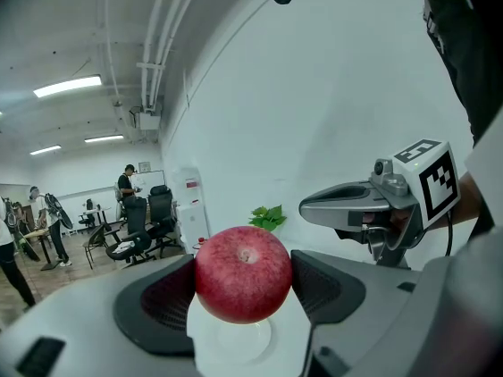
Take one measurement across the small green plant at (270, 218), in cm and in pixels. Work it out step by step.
True size: about 17.1 cm
Edge pixels: (250, 220), (285, 217)
Size in the image = sqrt((285 - 250)^2 + (220 - 217)^2) = 35 px
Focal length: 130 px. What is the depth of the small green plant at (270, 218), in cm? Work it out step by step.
Distance from the camera = focal length * true size / size in the image = 130 * 17.1 / 35 = 63.5 cm
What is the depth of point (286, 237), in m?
0.64
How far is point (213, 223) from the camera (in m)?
1.40
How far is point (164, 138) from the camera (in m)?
3.50
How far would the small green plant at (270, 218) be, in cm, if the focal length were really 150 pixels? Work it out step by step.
Distance from the camera = focal length * true size / size in the image = 150 * 17.1 / 35 = 73.3 cm
